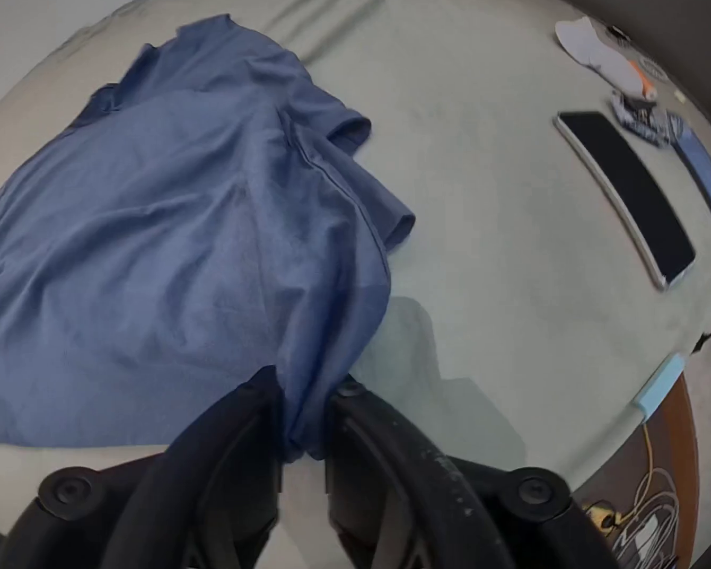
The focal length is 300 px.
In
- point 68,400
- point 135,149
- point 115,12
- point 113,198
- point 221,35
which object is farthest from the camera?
point 115,12

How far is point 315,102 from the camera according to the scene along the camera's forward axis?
19.1 centimetres

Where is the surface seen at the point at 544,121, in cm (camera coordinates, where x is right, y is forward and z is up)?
(15.7, 18.8, 12.0)

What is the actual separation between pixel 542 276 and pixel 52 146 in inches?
19.36

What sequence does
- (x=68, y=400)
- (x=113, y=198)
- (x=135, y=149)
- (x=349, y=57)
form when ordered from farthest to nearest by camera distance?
(x=349, y=57) → (x=135, y=149) → (x=113, y=198) → (x=68, y=400)

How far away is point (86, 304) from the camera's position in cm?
14.2

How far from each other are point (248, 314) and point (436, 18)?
382mm

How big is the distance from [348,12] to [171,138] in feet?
0.914

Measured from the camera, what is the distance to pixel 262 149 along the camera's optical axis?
15.9 cm

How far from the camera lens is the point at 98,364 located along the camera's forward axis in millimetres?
131

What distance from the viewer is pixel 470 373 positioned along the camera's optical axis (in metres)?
0.131

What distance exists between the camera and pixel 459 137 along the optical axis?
183 mm

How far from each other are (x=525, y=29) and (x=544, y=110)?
0.196 metres

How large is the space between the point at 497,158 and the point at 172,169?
0.222 metres

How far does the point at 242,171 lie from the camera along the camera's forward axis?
16.7 centimetres

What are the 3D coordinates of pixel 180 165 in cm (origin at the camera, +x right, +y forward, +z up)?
(-11.9, 17.0, 7.9)

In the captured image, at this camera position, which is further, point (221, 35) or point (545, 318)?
point (221, 35)

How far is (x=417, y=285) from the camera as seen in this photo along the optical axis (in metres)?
0.147

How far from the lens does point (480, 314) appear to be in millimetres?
141

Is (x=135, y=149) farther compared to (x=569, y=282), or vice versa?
(x=135, y=149)

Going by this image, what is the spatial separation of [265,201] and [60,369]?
0.176 metres

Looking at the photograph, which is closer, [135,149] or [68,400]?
[68,400]

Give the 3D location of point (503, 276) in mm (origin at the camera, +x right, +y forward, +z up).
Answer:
(77, 147, 2)
